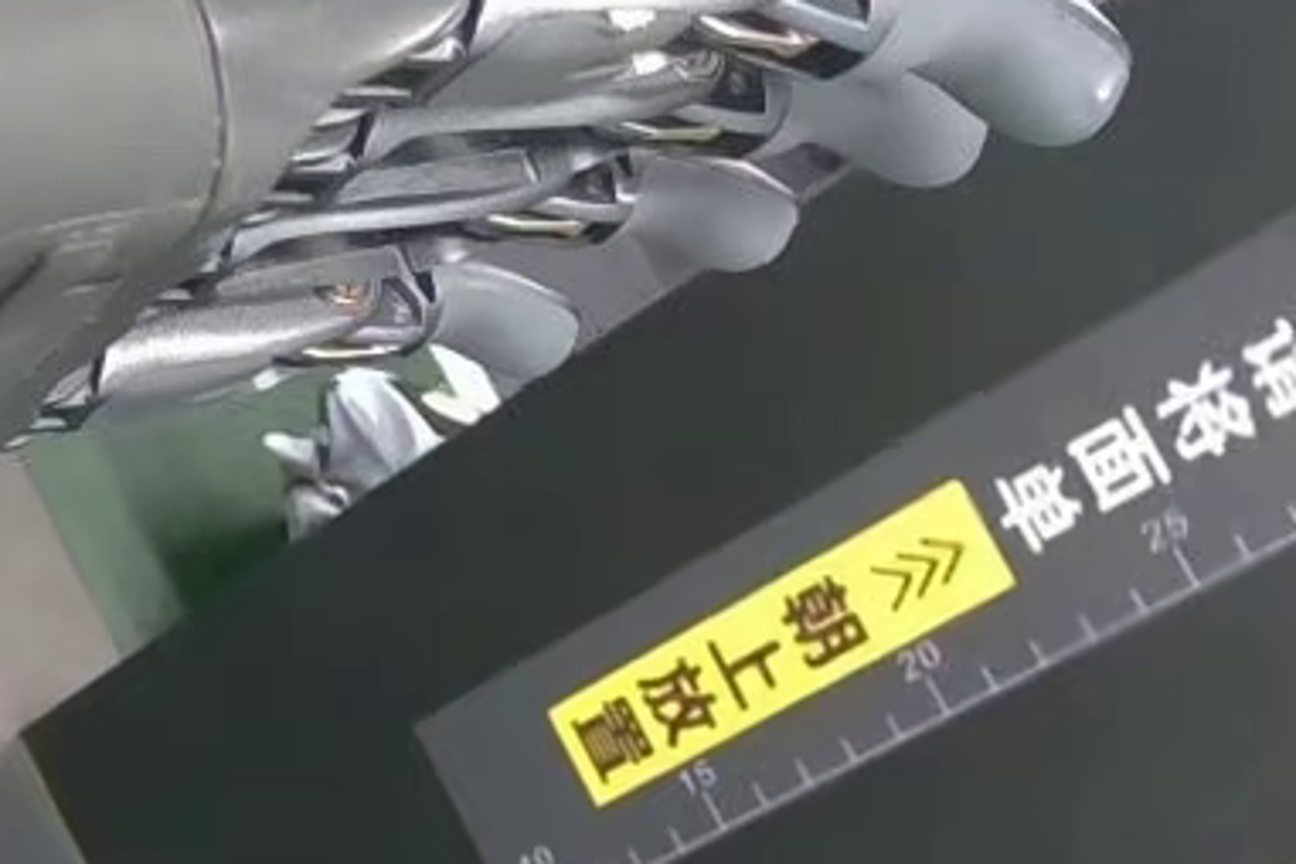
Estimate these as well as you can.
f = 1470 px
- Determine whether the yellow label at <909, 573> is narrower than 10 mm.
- no
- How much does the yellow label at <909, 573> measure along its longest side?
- Best guess, 3.8 in.
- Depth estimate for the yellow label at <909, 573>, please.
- Its depth is about 11.0 in.
